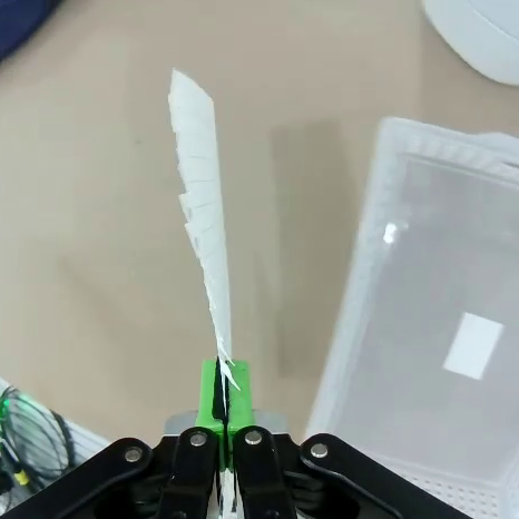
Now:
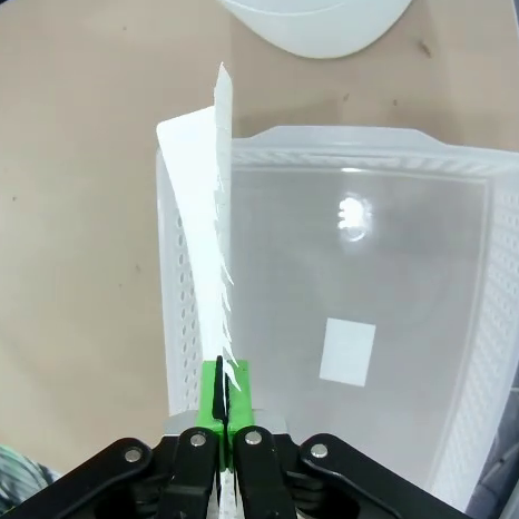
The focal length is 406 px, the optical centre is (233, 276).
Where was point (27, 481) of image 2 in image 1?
[41, 445]
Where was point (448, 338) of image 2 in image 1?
out of view
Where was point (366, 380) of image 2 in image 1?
[483, 374]
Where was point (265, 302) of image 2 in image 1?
[414, 289]
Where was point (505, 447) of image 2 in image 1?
hidden
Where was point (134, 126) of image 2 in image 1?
[308, 96]
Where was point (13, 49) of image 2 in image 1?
out of view
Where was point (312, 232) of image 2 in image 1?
[470, 232]
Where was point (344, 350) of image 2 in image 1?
[473, 344]
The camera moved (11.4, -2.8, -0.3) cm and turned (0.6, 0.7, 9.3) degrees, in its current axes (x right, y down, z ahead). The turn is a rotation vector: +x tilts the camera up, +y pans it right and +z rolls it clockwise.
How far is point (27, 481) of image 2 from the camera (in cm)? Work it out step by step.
In image 1: (41, 445)
Lens distortion: too large to triangulate
Depth by eye ≈ 78.8 cm
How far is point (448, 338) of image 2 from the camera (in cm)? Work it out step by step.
In image 1: out of view, so can't triangulate
Depth by eye ≈ 25.7 cm
